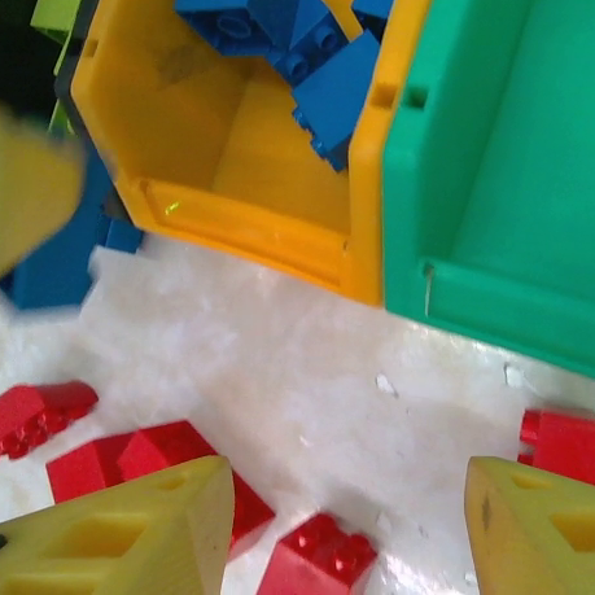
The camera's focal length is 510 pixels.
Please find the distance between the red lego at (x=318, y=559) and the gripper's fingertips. approximately 11.0cm
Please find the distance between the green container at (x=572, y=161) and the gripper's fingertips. approximately 15.2cm
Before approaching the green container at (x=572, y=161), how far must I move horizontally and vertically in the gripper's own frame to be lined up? 8.4cm to the right, 3.3cm up
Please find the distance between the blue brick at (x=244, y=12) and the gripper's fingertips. approximately 17.0cm
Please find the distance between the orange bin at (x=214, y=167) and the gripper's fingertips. approximately 18.8cm
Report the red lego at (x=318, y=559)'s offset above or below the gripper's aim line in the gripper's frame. 9.5cm down
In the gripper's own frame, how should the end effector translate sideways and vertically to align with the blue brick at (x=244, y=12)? 3.7cm to the left, 8.3cm up
